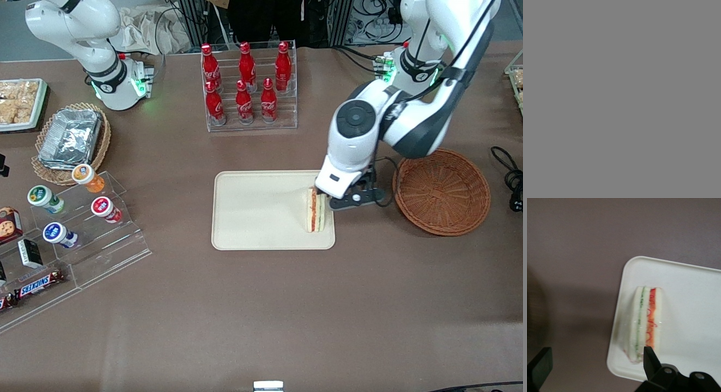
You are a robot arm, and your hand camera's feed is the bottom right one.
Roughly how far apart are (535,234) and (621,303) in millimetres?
235

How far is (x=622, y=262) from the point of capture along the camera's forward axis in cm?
32.2

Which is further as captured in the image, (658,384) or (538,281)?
(538,281)

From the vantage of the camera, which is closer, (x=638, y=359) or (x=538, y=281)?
(x=638, y=359)

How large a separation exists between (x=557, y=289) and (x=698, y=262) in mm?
296

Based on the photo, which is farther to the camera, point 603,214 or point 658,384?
point 603,214

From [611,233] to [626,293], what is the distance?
0.126 metres

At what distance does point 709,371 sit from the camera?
338mm

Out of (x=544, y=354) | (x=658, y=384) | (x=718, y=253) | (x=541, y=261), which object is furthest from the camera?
(x=541, y=261)

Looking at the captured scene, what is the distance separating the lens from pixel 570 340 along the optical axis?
355mm

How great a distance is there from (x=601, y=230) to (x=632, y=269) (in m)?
0.101

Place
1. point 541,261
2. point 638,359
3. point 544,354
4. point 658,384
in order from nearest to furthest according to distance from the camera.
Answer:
point 658,384 < point 544,354 < point 638,359 < point 541,261

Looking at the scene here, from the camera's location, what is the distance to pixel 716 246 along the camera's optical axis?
12.00 inches

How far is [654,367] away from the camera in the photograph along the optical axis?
114 millimetres

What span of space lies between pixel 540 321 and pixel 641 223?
305mm

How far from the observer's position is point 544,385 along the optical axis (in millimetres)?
375

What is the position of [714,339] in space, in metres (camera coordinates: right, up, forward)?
(0.186, -0.091, 0.327)

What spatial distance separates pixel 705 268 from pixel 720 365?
0.676 ft

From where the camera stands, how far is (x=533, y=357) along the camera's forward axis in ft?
1.196

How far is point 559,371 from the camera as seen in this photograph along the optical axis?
36.7cm

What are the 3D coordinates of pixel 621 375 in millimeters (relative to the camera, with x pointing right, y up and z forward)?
(-7, -181, 348)

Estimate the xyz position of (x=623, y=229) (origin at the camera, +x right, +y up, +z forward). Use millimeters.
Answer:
(-2, 130, 312)

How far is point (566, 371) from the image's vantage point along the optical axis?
366 millimetres
